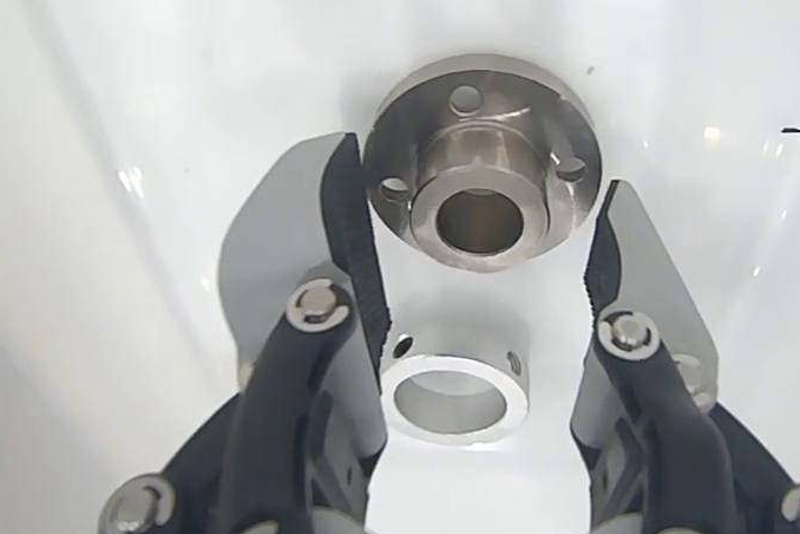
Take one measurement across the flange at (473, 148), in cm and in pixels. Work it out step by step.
Actual span ≈ 4.7 cm
Edges: (432, 65), (528, 257)
Span in the image = sqrt((528 - 432)^2 + (257 - 65)^2) = 215 px
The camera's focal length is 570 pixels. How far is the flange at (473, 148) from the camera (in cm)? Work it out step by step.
Distance from the camera = focal length * actual span / span in the image = 570 * 4.7 / 215 = 12.5 cm
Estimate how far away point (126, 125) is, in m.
0.14
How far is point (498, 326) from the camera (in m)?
0.17
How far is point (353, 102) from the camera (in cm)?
13.4
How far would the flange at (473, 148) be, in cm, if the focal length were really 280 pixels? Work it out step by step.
Distance from the camera = focal length * actual span / span in the image = 280 * 4.7 / 215 = 6.1 cm
